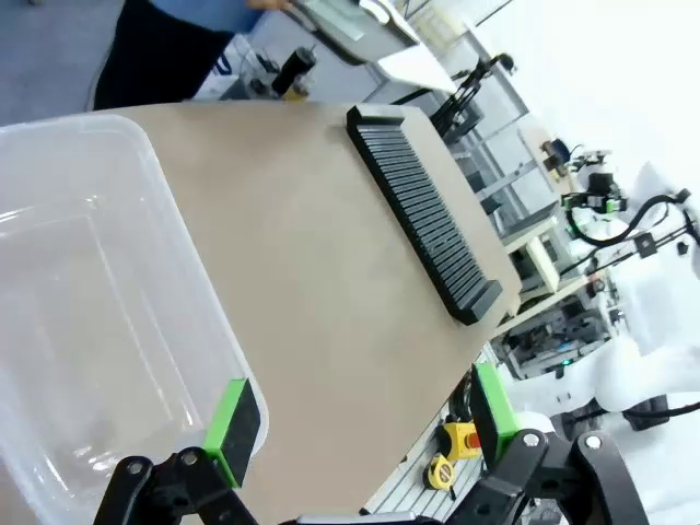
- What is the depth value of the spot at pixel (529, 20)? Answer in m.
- ~3.192 metres
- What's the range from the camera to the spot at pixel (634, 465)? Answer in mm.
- ~2358 millimetres
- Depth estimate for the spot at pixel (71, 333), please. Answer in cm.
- ~30.3 centimetres
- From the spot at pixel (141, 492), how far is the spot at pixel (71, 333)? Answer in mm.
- ~296 millimetres
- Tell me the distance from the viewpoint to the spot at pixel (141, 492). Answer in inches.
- ~3.4 inches
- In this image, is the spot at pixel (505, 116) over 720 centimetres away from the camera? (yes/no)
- no
